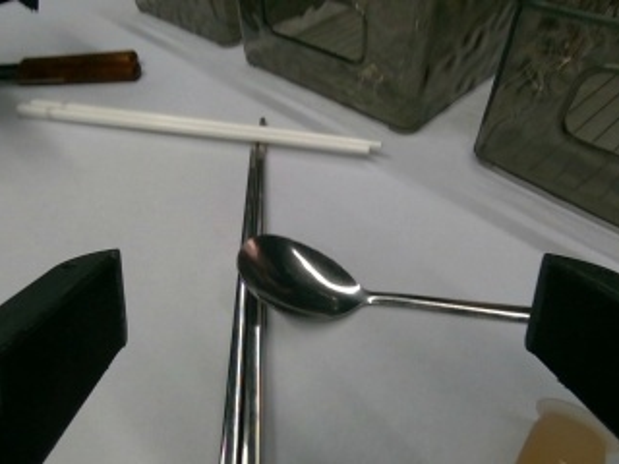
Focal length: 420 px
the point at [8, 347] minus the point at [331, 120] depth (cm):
-19.9
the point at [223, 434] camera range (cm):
13.6
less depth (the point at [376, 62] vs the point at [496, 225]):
point at [496, 225]
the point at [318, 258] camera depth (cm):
17.0
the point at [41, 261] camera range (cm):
19.2
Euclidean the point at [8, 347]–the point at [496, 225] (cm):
18.5
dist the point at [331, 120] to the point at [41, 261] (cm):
17.3
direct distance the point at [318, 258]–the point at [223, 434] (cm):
7.3
